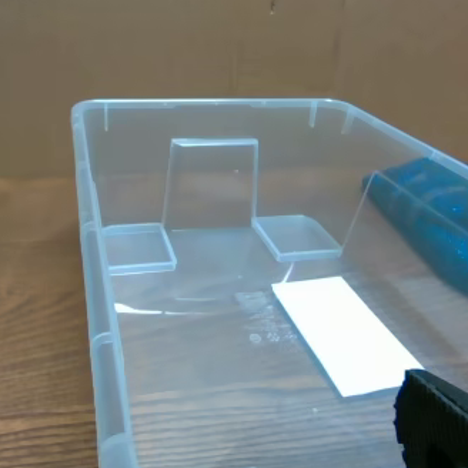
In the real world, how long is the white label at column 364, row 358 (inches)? My estimate is 4.6 in.
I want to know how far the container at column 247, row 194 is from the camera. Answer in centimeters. Estimated at 48.6 cm.
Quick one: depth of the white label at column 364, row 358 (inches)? 13.4 in, roughly.
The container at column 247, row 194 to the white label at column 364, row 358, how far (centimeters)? Close to 20.5 cm.
